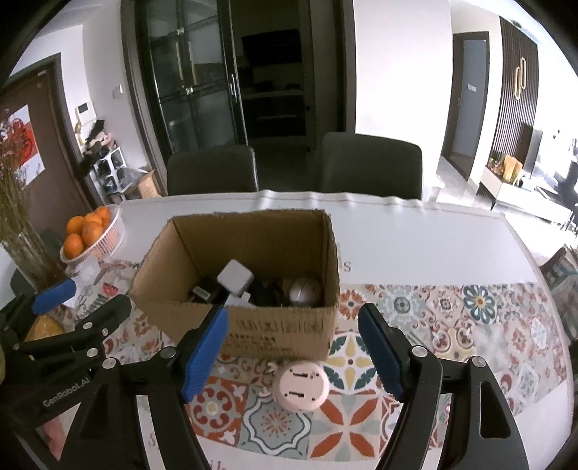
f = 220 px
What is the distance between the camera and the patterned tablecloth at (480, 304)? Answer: 0.31 m.
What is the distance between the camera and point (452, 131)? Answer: 2.43 m.
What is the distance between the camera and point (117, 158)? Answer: 1.35 m.
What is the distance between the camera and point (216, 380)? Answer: 0.27 m.
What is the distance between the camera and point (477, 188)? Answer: 1.94 m.
